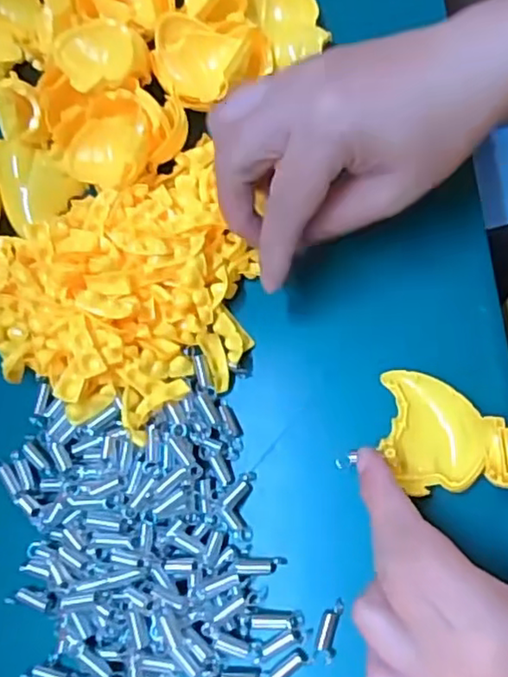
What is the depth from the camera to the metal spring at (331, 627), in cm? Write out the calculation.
Edges: (339, 600), (327, 661)
Physical size across the view ≈ 2.8 cm
Size in pixels = √((339 - 327)² + (661 - 600)²) = 62 px
Focal length ≈ 620 px
Distance = focal length × physical size / size in pixels = 620 × 2.8 / 62 = 28.0 cm
